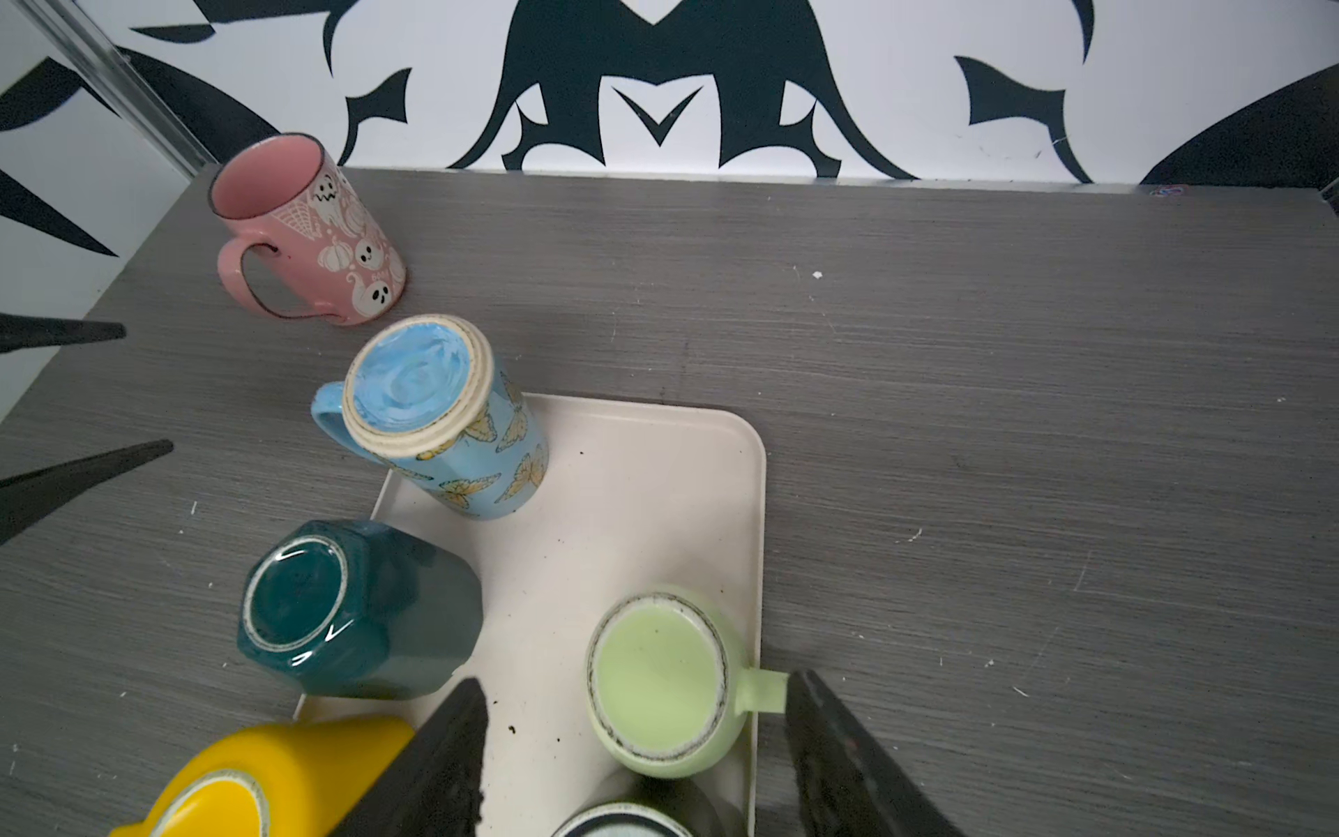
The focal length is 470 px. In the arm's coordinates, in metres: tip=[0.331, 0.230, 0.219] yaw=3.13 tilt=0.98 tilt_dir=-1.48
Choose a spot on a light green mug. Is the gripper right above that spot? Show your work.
Light green mug: pixel (676, 690)
Spot straight below the gripper: (676, 695)
Gap right in the image ~ 0.001 m
Gap up in the image ~ 0.002 m
Image right, in the arm's axes = (cos(yaw), sin(yaw)) = (cos(3.13), sin(3.13)) = (-1.000, 0.012)
Image up, in the arm's axes = (-sin(yaw), cos(yaw)) = (-0.012, -1.000)
Move = gap right * image right + gap up * image up = 0.001 * (-1.000, 0.012) + 0.002 * (-0.012, -1.000) = (-0.001, -0.002) m
Goal = tip + move = (0.331, 0.230) + (-0.001, -0.002) = (0.330, 0.228) m
Distance to move = sqrt((-0.001)**2 + (-0.002)**2) = 0.002 m
Lined up (within 0.02 m)? 0.002 < 0.02, so yes
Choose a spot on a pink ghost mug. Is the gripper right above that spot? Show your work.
Pink ghost mug: pixel (323, 216)
Spot straight below the gripper: (676, 695)
Gap right in the image ~ -0.246 m
Gap up in the image ~ 0.294 m
Image right, in the arm's axes = (cos(yaw), sin(yaw)) = (cos(3.13), sin(3.13)) = (-1.000, 0.012)
Image up, in the arm's axes = (-sin(yaw), cos(yaw)) = (-0.012, -1.000)
Move = gap right * image right + gap up * image up = -0.246 * (-1.000, 0.012) + 0.294 * (-0.012, -1.000) = (0.242, -0.297) m
Goal = tip + move = (0.331, 0.230) + (0.242, -0.297) = (0.573, -0.067) m
Distance to move = sqrt(0.242**2 + (-0.297)**2) = 0.383 m
Lined up (within 0.02 m)? 0.383 >= 0.02, so no
